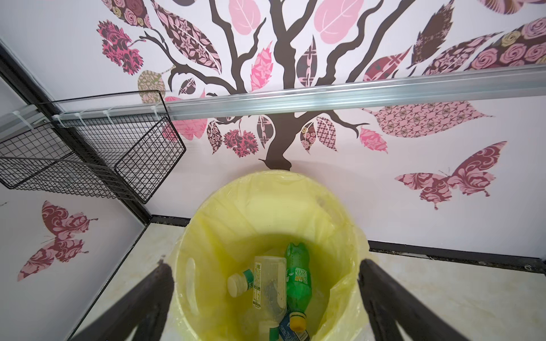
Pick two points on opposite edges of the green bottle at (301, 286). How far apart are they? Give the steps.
Physical size ≈ 5.1 cm
Edge pixels: (286, 287), (311, 286)
Size in pixels = √((311 − 286)² + (287 − 286)²) = 25 px
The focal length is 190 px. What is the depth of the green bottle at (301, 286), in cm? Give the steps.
Distance from the camera = focal length × physical size ÷ size in pixels = 190 × 5.1 ÷ 25 = 38.8 cm
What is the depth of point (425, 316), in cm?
6.0
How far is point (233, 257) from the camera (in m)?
0.432
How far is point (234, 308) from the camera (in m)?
0.402
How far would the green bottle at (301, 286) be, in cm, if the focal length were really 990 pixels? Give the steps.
Distance from the camera = focal length × physical size ÷ size in pixels = 990 × 5.1 ÷ 25 = 202.0 cm
